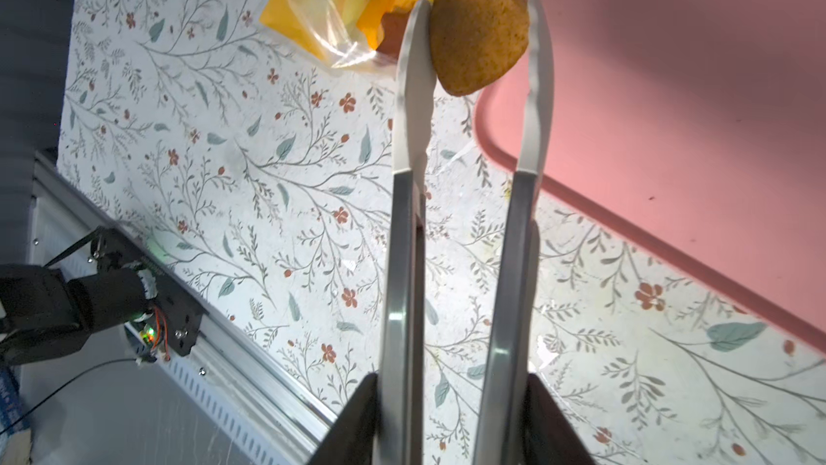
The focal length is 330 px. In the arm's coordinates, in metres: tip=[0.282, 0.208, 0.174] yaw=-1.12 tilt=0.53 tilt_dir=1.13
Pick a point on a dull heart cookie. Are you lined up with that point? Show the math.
Dull heart cookie: pixel (497, 14)
Spot straight below the gripper: (532, 266)
Gap right in the picture ≈ 0.001 m
Gap up in the picture ≈ 0.114 m
Picture right, in the arm's axes = (cos(yaw), sin(yaw)) = (cos(-1.12), sin(-1.12)) = (0.436, -0.900)
Picture up, in the arm's axes = (-sin(yaw), cos(yaw)) = (0.900, 0.436)
Move = gap right × picture right + gap up × picture up = 0.001 × (0.436, -0.900) + 0.114 × (0.900, 0.436) = (0.103, 0.049) m
New position = tip + move = (0.282, 0.208) + (0.103, 0.049) = (0.385, 0.257) m
Length of the move = √(0.103² + 0.049²) = 0.114 m
Lined up (within 0.02 m)? 0.114 ≥ 0.02, so no
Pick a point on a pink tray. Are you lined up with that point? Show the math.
Pink tray: pixel (745, 133)
Spot straight below the gripper: (532, 266)
Gap right in the picture ≈ 0.123 m
Gap up in the picture ≈ 0.086 m
Picture right, in the arm's axes = (cos(yaw), sin(yaw)) = (cos(-1.12), sin(-1.12)) = (0.436, -0.900)
Picture up, in the arm's axes = (-sin(yaw), cos(yaw)) = (0.900, 0.436)
Move = gap right × picture right + gap up × picture up = 0.123 × (0.436, -0.900) + 0.086 × (0.900, 0.436) = (0.131, -0.073) m
New position = tip + move = (0.282, 0.208) + (0.131, -0.073) = (0.413, 0.135) m
Length of the move = √(0.131² + (-0.073)²) = 0.150 m
Lined up (within 0.02 m)? 0.150 ≥ 0.02, so no
